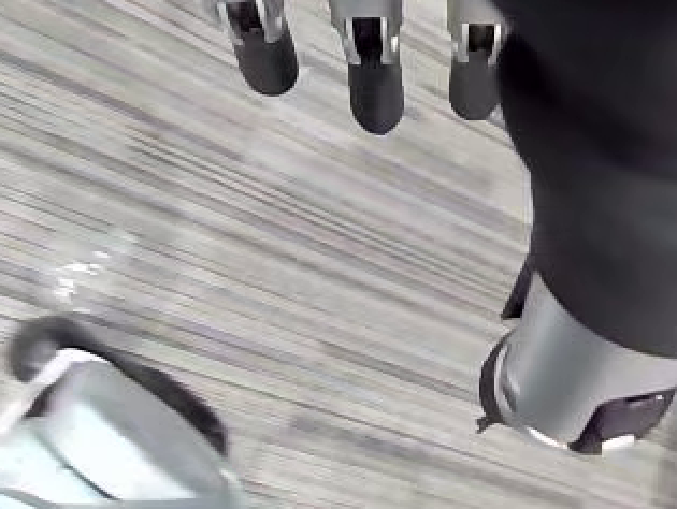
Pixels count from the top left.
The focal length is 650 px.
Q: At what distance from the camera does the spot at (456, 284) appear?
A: roughly 647 mm
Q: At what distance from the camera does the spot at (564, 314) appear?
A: roughly 98 mm
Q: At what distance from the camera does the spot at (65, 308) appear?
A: roughly 569 mm
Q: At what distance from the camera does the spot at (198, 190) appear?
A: roughly 587 mm
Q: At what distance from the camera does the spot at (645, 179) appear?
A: roughly 69 mm
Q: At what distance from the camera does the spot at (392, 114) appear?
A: roughly 213 mm
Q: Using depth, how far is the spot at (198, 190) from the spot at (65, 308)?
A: roughly 137 mm
